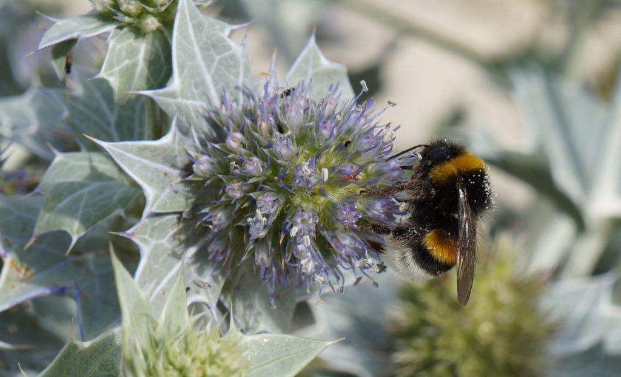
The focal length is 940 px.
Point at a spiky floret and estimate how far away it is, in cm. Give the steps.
Location: (295, 184)
Edge pixels: (188, 153), (395, 212)
Size in the image = sqrt((395 - 188)^2 + (212 - 153)^2) = 215 px
Real size: about 2.4 cm
Distance = focal length * real size / size in the image = 940 * 2.4 / 215 = 10.5 cm
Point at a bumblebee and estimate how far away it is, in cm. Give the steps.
Location: (437, 216)
Edge pixels: (424, 278), (452, 142)
Size in the image = sqrt((452 - 424)^2 + (278 - 142)^2) = 139 px
Real size: about 1.7 cm
Distance = focal length * real size / size in the image = 940 * 1.7 / 139 = 11.5 cm
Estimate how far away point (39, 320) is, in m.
0.12
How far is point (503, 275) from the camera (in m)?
0.15
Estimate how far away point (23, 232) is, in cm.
11.4
